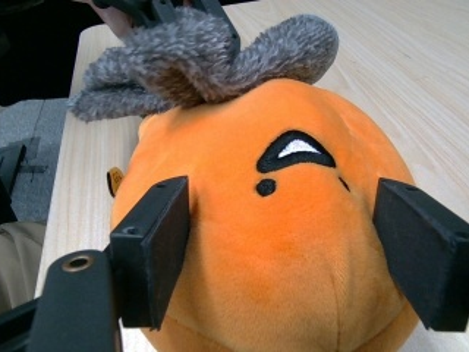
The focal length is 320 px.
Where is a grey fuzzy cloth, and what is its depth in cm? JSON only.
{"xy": [197, 59], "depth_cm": 13.1}
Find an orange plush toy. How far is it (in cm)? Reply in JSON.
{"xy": [270, 242], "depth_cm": 8.3}
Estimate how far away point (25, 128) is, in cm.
139.6
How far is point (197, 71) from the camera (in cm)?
13.2
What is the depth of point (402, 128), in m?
0.254
